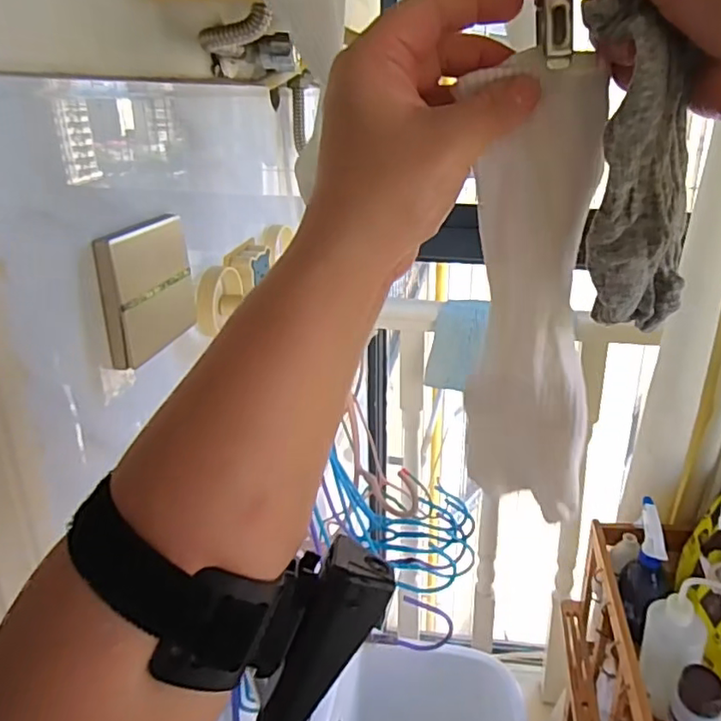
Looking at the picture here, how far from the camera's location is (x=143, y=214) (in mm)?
414

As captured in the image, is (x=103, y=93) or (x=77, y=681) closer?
(x=77, y=681)

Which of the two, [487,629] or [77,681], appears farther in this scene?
[487,629]

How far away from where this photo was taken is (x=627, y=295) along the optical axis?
22.4 cm

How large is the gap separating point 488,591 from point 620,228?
1.274 m

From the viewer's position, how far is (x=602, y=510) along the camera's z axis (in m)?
1.160

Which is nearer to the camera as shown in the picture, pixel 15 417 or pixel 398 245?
pixel 398 245

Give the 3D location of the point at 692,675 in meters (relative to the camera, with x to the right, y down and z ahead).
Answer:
(0.392, 0.366, 0.681)

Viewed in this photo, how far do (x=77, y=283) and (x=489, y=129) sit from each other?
266mm

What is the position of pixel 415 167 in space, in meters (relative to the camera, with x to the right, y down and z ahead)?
(0.020, -0.069, 0.195)

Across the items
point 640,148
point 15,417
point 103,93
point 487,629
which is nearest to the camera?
point 640,148

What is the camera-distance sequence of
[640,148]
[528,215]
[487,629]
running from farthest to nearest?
1. [487,629]
2. [528,215]
3. [640,148]

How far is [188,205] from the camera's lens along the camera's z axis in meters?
0.454

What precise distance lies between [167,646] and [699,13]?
0.885ft

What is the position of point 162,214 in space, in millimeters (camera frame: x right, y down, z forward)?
(-144, -110, 432)

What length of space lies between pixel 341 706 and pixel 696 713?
584mm

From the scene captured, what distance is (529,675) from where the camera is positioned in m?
1.443

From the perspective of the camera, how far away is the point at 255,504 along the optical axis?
21.1cm

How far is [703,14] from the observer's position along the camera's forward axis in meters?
0.159

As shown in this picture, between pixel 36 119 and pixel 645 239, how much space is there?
0.317 meters

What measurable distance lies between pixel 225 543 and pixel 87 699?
55 millimetres

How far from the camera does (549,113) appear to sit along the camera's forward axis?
218 millimetres

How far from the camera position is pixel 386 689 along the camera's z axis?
123.1 cm
